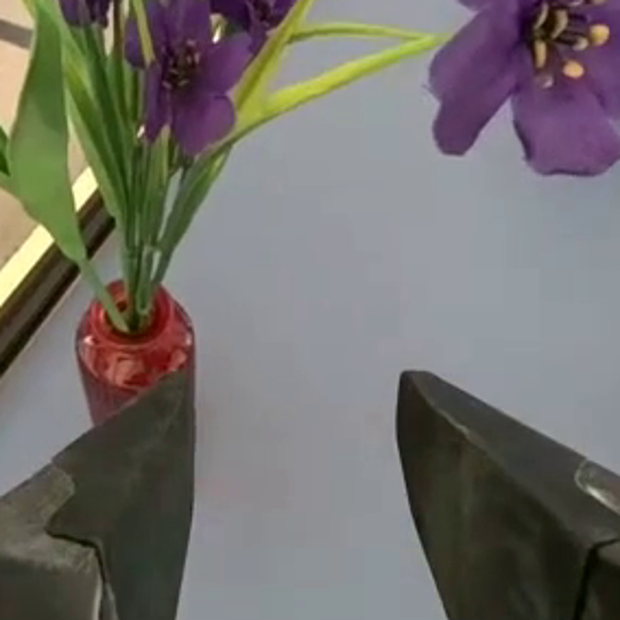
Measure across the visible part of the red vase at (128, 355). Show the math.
True size ≈ 5.0 cm
Edge pixels: (78, 365), (192, 343)
Size in pixels = sqrt((192 - 78)^2 + (365 - 343)^2) = 116 px
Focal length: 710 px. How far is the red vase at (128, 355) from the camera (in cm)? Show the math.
Depth = focal length * true size / size in pixels = 710 * 5.0 / 116 = 30.6 cm
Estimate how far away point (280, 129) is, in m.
0.55
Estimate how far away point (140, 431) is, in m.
0.08
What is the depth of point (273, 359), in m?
0.44
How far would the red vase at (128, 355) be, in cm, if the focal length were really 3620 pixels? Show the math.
Depth = focal length * true size / size in pixels = 3620 * 5.0 / 116 = 156.0 cm
